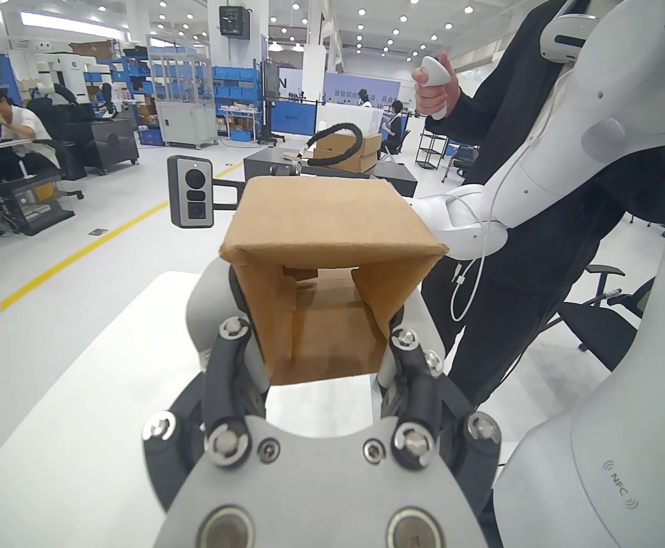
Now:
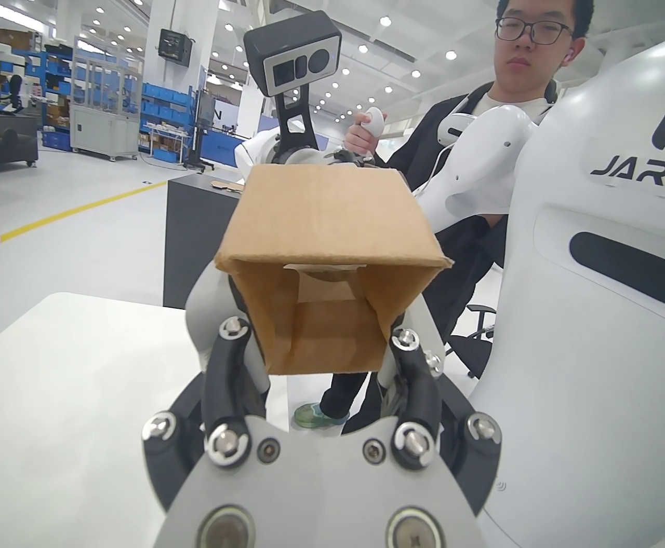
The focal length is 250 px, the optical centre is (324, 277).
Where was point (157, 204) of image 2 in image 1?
hidden
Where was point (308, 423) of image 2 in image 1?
hidden
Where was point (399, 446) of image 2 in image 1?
on the gripper
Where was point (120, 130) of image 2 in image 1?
[200, 118]
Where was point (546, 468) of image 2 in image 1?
out of view
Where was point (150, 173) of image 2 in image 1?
[231, 155]
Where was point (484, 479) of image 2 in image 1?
on the gripper
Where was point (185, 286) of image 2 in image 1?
hidden
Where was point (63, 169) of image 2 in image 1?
[161, 163]
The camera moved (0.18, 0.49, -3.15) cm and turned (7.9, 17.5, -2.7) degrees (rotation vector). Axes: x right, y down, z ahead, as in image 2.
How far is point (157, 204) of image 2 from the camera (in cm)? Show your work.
Same point in image 1: hidden, so can't triangulate
Depth ≈ 316.2 cm
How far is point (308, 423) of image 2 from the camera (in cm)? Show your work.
Same point in image 1: hidden, so can't triangulate
Depth ≈ 116.3 cm
